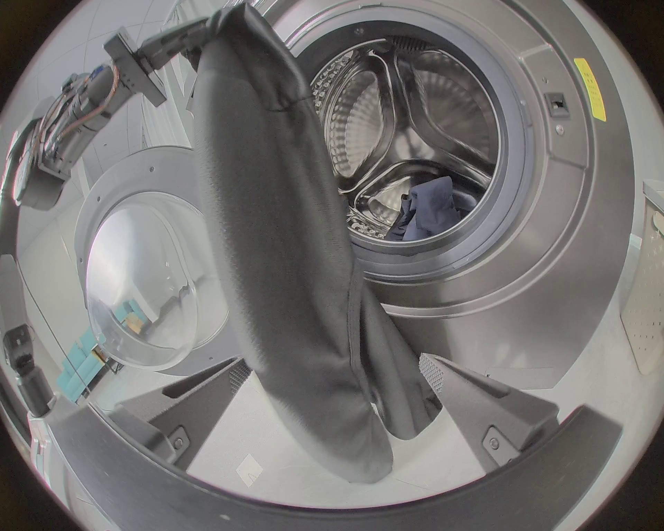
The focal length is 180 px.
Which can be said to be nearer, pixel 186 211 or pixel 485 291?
pixel 485 291

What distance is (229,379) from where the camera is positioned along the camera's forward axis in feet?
0.234

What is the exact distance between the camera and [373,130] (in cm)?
37.9

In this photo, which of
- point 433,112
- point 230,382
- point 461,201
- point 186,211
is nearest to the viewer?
point 230,382

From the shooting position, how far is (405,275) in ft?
0.736

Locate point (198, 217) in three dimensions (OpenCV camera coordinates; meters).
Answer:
(-0.215, -0.075, 0.243)

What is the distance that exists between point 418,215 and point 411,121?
230mm

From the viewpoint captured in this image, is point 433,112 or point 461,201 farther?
point 461,201

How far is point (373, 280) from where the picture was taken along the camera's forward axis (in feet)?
0.863

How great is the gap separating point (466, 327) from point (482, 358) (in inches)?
3.40

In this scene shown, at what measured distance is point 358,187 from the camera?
1.653 ft

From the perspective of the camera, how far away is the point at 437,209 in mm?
285

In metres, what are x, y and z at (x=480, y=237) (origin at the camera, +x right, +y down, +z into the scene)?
(0.148, -0.027, 0.147)

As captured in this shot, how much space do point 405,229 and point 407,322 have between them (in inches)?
9.03

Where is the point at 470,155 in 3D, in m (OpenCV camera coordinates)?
(0.306, -0.242, 0.296)

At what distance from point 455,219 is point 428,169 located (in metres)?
0.165

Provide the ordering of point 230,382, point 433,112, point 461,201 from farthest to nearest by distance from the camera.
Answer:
point 461,201 > point 433,112 > point 230,382

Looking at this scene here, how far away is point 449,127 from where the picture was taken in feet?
0.941

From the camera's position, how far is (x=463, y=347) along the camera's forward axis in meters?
0.229

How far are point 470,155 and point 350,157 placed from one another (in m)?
0.313

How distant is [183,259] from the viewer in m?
0.248

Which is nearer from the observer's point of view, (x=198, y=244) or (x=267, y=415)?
(x=198, y=244)

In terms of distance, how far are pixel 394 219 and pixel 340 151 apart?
9.96 inches
